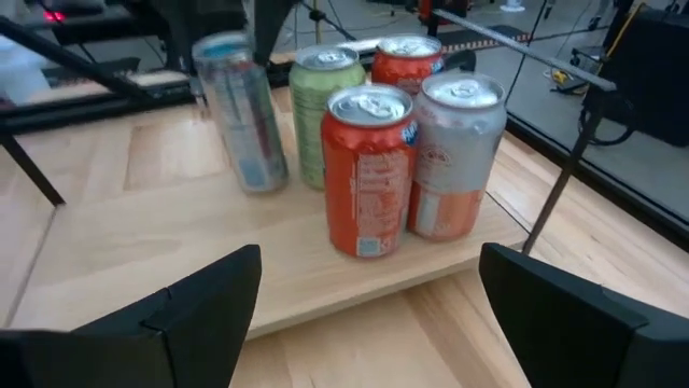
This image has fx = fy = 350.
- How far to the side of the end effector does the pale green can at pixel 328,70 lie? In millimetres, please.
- Left: 22 millimetres
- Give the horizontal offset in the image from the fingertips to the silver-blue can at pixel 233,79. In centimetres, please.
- Left: 9.4 centimetres
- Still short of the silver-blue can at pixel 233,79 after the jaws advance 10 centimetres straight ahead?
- Yes
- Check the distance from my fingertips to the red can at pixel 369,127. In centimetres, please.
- 12.1 centimetres
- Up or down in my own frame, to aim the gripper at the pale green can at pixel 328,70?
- Up
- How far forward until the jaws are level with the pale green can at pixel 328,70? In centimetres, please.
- 20.0 centimetres
